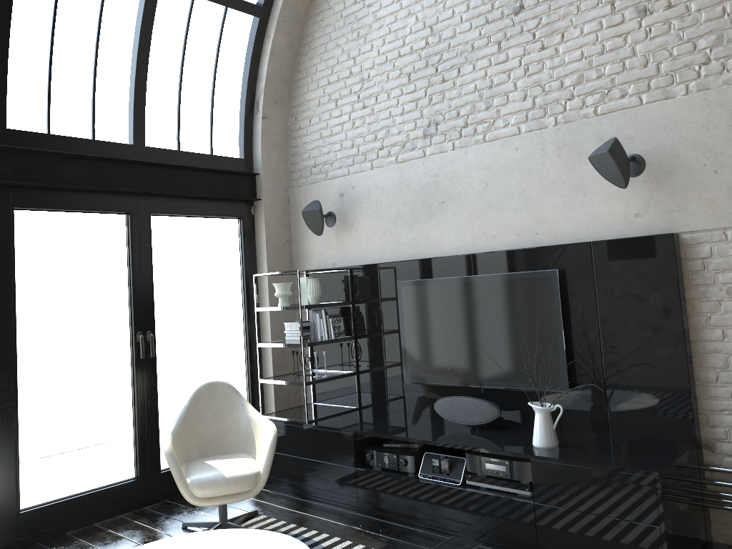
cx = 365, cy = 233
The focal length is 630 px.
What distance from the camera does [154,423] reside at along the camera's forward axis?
488 cm

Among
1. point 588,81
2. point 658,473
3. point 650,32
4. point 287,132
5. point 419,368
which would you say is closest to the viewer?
point 658,473

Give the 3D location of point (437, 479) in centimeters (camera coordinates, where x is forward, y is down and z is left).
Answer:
(397, 154, -45)

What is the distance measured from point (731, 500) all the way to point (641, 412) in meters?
0.61

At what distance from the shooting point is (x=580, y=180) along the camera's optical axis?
4.05 m

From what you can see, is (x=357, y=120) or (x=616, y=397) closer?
(x=616, y=397)

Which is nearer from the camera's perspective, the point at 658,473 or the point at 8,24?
the point at 658,473

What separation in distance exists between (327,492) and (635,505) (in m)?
2.23

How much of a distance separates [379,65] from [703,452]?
11.8 feet

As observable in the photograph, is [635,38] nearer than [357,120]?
Yes

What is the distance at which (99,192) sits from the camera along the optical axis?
4.77 meters

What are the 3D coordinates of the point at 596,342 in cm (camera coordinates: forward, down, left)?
(387, 67, -141)

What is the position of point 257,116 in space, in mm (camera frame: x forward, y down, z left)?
(5818, -1078, 996)

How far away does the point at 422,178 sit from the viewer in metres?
4.91

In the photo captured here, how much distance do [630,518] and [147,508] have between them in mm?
3424

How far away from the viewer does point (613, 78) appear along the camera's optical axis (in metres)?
3.92

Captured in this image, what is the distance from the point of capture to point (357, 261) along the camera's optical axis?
5.36 m

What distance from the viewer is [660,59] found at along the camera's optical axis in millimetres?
3740

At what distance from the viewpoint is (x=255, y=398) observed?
5601mm

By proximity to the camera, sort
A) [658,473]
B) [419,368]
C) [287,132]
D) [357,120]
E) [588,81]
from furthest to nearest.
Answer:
1. [287,132]
2. [357,120]
3. [419,368]
4. [588,81]
5. [658,473]

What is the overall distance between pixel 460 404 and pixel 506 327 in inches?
23.8

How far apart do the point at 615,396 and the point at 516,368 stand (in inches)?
24.8

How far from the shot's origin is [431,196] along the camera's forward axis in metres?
4.85
